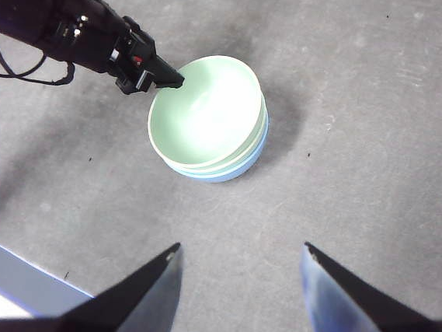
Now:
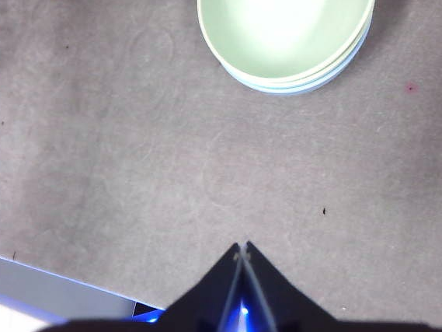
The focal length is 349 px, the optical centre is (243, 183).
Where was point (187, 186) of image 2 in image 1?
[244, 241]
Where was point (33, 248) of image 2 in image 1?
[87, 272]
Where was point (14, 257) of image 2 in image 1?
[65, 277]
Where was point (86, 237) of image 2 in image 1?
hidden
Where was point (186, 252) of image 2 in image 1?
[233, 302]
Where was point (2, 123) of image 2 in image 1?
[91, 159]
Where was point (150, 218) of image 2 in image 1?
[204, 264]
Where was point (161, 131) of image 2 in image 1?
[231, 192]
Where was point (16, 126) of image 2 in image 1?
[103, 164]
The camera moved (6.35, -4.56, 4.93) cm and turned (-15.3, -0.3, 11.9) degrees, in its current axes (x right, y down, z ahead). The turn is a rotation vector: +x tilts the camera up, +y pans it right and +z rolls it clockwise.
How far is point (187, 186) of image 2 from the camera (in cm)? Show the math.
Match in image 1: (244, 241)
Lens distortion: small
Corrected for the turn = (244, 241) rotated by (15.3, 0.3, -11.9) degrees = (248, 146)
Parallax in x = 248 - 187 = 61 px
Pixels from centre = 248 - 243 = 5 px
Depth = (focal length × move right - pixels from centre × move ahead) / parallax = (349 × 6.35 - 5 × 4.93) / 61 = (2216.15 - 24.65) / 61 = 2191.5 / 61 = 35.9 cm
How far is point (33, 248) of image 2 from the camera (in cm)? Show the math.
Match in image 1: (87, 272)
Lens distortion: small
Corrected for the turn = (87, 272) rotated by (15.3, 0.3, -11.9) degrees = (107, 206)
Parallax in x = 107 - 33 = 74 px
Pixels from centre = 107 - 243 = -136 px
Depth = (focal length × move right - pixels from centre × move ahead) / parallax = (349 × 6.35 - (-136) × 4.93) / 74 = (2216.15 - (-670.48)) / 74 = 2886.63 / 74 = 39.0 cm
